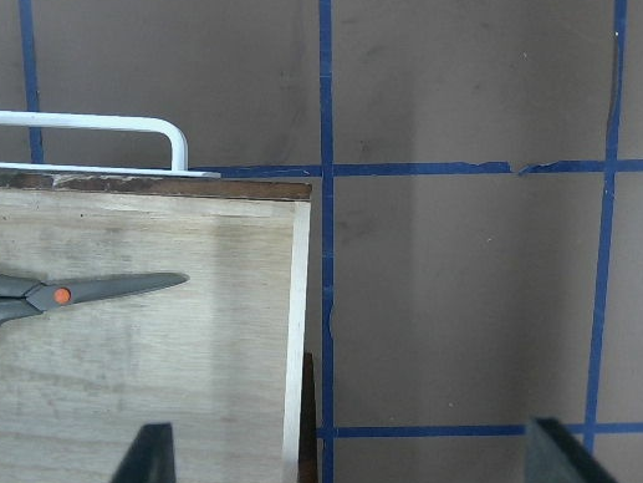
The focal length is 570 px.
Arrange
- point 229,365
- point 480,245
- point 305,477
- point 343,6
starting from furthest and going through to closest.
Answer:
point 480,245 → point 343,6 → point 229,365 → point 305,477

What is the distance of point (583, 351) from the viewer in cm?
52.0

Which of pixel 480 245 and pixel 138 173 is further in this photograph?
pixel 480 245

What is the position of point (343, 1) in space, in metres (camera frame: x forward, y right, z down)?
(0.455, 0.018, -0.193)

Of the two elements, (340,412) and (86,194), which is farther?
(340,412)

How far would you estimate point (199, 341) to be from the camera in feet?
1.205

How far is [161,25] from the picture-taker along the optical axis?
1.496 feet

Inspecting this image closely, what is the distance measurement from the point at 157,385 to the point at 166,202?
0.127 meters

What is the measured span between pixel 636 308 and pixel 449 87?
0.836ft

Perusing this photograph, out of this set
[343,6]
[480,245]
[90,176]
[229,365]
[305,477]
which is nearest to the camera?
[90,176]

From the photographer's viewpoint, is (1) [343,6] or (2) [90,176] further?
(1) [343,6]

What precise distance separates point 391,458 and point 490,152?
0.290 metres

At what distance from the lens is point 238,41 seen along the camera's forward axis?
1.508ft

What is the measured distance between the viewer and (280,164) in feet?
1.580

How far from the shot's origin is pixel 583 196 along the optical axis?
1.613 ft

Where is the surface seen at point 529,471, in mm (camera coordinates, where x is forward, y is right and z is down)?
(147, 52, 57)

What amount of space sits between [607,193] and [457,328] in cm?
17.1

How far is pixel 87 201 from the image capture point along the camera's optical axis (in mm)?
312

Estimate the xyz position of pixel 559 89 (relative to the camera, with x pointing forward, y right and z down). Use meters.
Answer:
(0.473, 0.195, -0.126)

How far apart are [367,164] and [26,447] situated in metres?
0.323

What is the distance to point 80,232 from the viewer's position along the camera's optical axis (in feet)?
1.171

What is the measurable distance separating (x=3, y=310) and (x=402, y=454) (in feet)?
1.187

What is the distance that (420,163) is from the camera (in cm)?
48.3
